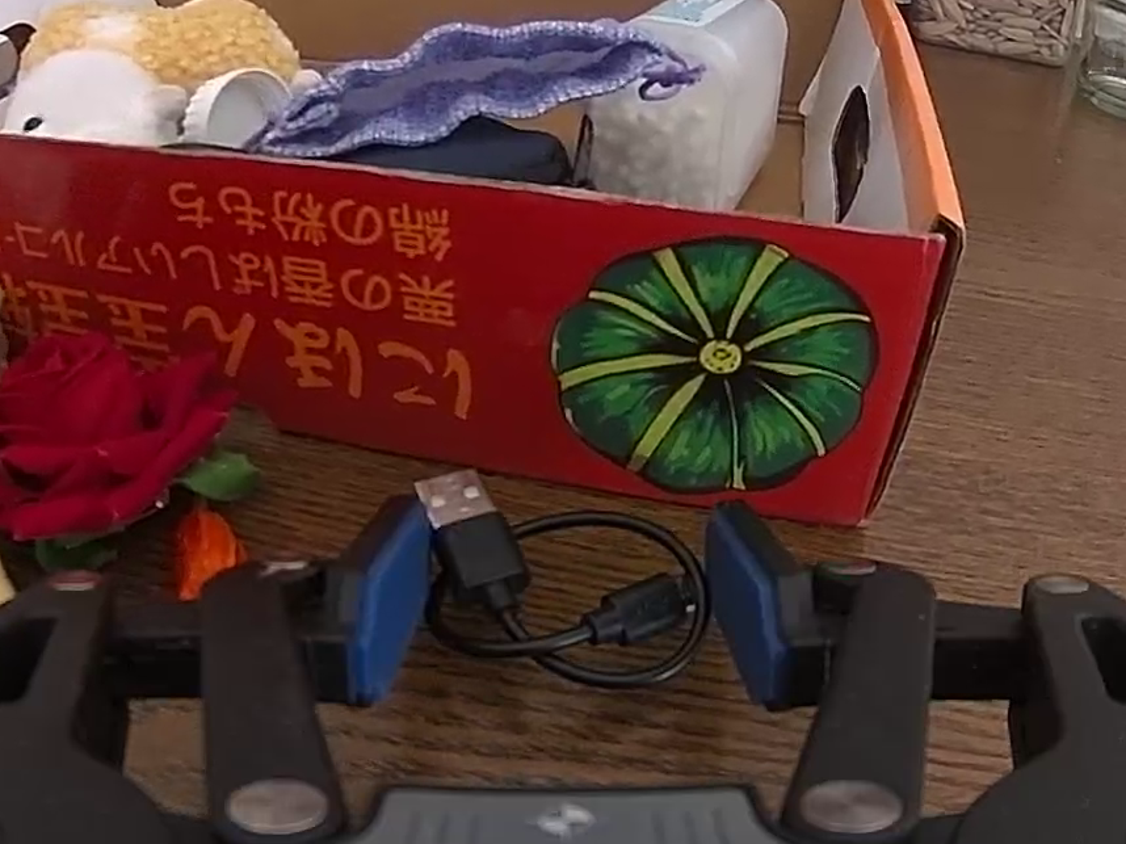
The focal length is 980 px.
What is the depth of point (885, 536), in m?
0.194
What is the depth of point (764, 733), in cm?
15.3
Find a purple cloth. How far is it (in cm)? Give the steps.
Pixel: (461, 72)
Endpoints: (272, 121), (646, 37)
Size in the image = √((646 - 272)² + (121 - 37)²) = 383 px
Real size ≈ 8.2 cm
Depth = focal length × real size / size in the image = 980 × 8.2 / 383 = 21.0 cm
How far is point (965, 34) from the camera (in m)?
0.497
